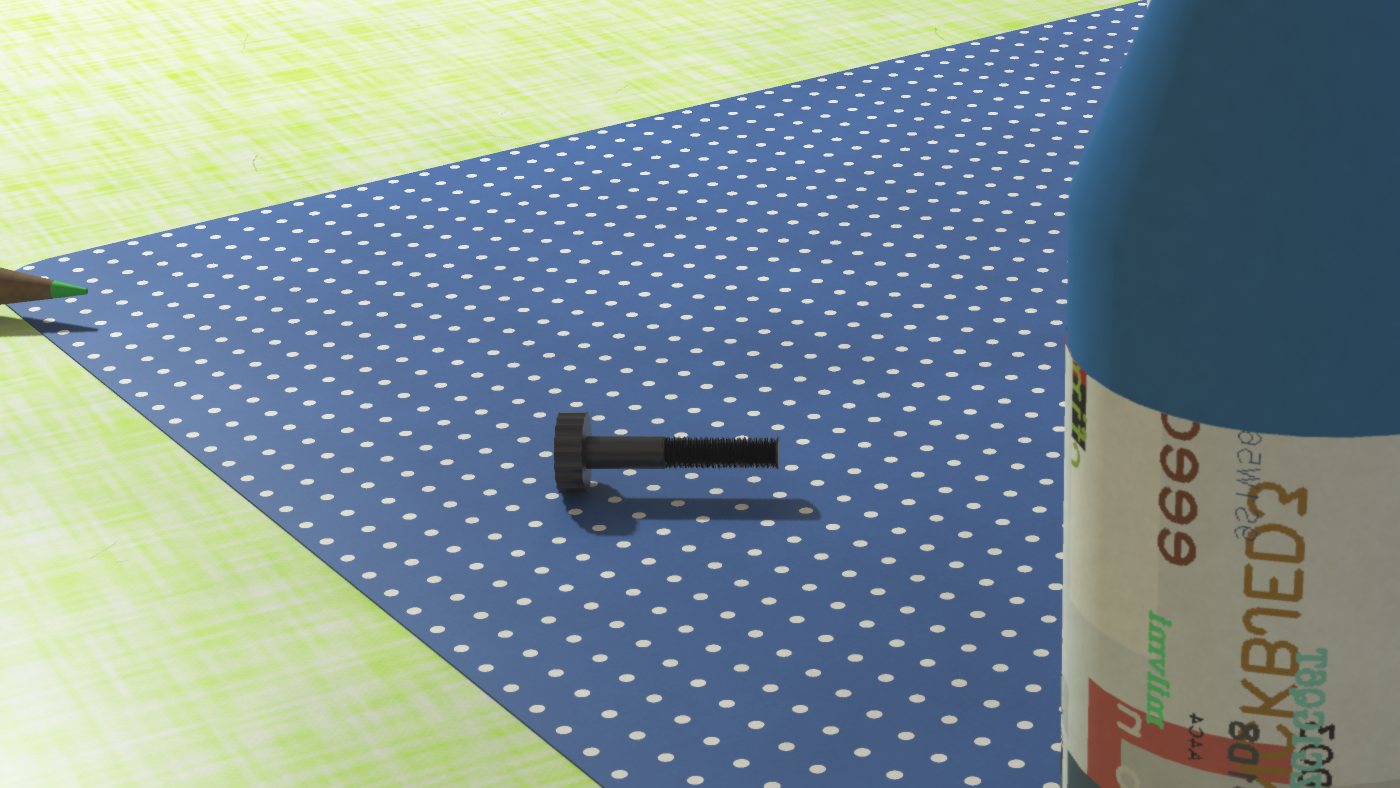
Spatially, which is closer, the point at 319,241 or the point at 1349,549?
the point at 1349,549

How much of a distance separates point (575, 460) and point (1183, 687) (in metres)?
0.214

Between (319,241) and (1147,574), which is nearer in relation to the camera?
(1147,574)

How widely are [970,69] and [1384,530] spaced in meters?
0.452

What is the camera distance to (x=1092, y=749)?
1.073 feet

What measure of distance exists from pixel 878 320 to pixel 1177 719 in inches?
11.03

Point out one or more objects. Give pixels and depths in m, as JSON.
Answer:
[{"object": "bolt", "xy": [646, 452], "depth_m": 0.515}]

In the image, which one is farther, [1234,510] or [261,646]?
[261,646]

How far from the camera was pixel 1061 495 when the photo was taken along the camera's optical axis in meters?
0.512

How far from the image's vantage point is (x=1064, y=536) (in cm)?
32.8

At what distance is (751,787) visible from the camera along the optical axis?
0.427m

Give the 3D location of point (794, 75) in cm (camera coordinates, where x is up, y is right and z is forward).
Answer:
(8.0, 2.4, 74.3)

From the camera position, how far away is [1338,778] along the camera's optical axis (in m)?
0.310

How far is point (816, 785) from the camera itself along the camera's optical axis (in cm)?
42.6

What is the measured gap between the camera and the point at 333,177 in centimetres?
68.4

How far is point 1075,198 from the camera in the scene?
311 mm

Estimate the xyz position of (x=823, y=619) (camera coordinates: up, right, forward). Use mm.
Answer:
(-36, 20, 473)

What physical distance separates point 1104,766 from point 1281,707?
2.5 cm
